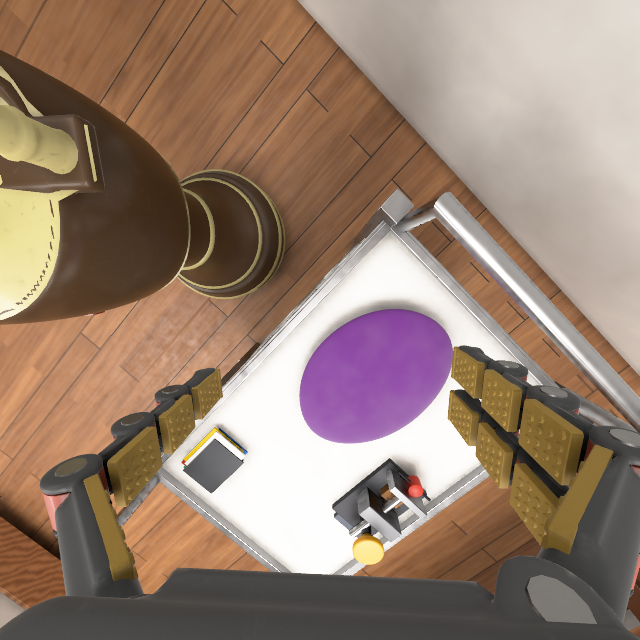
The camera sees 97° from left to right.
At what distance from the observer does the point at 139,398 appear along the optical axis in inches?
61.69

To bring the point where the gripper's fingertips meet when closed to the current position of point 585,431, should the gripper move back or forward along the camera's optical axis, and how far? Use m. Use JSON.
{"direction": "back", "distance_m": 0.081}

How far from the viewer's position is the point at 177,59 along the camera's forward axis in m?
1.199

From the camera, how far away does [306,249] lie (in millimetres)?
1333

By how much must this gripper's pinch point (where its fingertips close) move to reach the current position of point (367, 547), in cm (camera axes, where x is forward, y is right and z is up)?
(36.2, 8.1, -38.9)

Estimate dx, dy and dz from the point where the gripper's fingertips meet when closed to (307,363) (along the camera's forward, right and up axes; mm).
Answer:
(356, -31, -44)

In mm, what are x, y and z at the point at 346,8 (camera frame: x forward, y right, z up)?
(948, 89, 1049)

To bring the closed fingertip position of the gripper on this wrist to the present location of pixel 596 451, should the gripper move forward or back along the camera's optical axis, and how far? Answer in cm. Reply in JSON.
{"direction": "back", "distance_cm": 9.3}

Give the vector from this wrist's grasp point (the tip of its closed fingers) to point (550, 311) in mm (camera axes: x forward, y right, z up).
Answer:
(133, 236, 45)

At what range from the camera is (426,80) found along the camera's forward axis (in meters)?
0.922

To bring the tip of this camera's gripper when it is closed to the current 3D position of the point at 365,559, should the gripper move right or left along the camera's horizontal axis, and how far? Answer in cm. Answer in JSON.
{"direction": "right", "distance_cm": 7.8}

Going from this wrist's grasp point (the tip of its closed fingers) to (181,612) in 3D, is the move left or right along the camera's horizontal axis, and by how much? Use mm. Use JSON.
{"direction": "left", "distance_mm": 27}

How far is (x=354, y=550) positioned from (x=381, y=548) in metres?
0.051

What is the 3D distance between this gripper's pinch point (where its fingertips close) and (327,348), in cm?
33.9

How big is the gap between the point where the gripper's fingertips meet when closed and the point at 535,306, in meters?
0.262

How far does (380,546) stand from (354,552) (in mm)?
51

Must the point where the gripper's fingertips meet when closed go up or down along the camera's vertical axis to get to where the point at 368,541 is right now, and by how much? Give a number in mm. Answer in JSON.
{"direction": "down", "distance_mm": 376}

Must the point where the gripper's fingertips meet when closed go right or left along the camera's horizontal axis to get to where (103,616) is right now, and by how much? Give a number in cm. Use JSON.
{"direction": "left", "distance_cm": 3.7}

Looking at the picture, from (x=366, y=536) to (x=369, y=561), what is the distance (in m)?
0.050

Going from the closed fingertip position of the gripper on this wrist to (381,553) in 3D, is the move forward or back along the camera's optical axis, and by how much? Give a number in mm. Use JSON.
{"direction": "forward", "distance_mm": 363}
